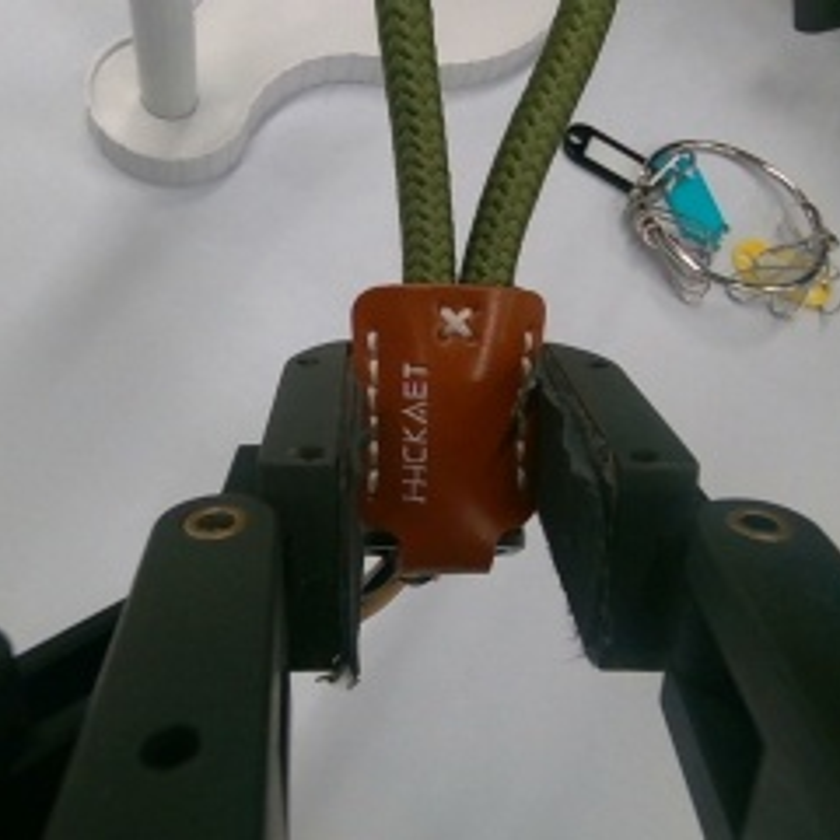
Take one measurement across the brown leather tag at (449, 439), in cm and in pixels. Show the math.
True size: about 3.8 cm
Endpoints: (449, 285), (449, 572)
Apparent size = 572 - 285 = 287 px
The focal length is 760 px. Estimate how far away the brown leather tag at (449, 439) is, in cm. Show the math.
Distance from the camera = focal length * true size / apparent size = 760 * 3.8 / 287 = 10.1 cm
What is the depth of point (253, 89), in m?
0.29
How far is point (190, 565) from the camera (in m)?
0.07
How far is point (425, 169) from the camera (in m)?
0.11
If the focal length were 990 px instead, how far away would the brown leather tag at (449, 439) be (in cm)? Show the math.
Distance from the camera = focal length * true size / apparent size = 990 * 3.8 / 287 = 13.1 cm
